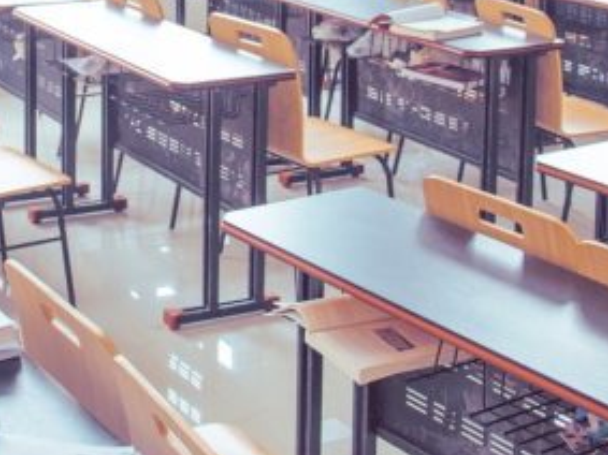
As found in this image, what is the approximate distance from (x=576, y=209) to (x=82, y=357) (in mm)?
3897

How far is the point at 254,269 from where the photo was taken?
5.31 metres

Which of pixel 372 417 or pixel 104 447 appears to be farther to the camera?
pixel 372 417

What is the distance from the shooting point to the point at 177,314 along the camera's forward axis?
5.16 metres

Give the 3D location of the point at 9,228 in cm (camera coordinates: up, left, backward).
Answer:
(0, 101, -610)

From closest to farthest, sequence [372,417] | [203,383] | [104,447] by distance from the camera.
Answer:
[104,447] < [372,417] < [203,383]

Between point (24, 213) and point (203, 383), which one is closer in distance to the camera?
point (203, 383)

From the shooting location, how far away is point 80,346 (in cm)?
271

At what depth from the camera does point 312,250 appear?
334 cm

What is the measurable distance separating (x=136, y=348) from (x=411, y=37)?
53.5 inches

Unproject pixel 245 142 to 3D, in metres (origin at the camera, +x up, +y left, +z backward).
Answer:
(0.25, 0.17, -5.19)

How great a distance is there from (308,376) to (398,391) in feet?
0.62

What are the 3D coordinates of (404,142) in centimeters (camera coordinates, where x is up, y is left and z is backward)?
(34, -41, -721)

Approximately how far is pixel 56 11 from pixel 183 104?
702 mm

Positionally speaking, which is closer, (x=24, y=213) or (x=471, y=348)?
(x=471, y=348)

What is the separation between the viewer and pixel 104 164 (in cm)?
625

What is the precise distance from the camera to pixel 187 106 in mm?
5442

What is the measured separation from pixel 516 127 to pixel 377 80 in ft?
2.85

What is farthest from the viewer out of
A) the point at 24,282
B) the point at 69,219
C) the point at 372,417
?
the point at 69,219

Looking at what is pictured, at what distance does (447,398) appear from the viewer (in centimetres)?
337

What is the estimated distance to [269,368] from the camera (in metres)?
4.85

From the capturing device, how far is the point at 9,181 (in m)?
5.17

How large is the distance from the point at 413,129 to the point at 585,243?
3020mm
